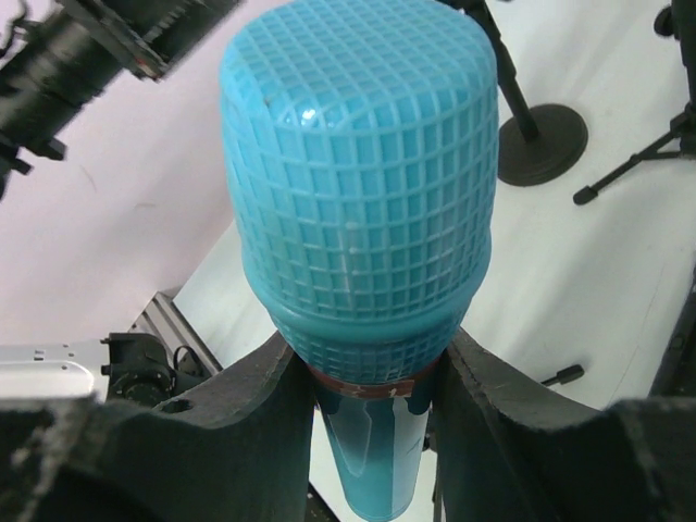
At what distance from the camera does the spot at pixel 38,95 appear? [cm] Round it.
~37 centimetres
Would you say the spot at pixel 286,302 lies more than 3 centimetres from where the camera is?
Yes
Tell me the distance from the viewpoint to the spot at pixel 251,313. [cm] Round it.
~69 centimetres
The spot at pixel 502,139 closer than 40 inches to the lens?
Yes
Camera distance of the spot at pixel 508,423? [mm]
~59 millimetres
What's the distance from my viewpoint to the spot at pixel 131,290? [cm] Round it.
~86 centimetres
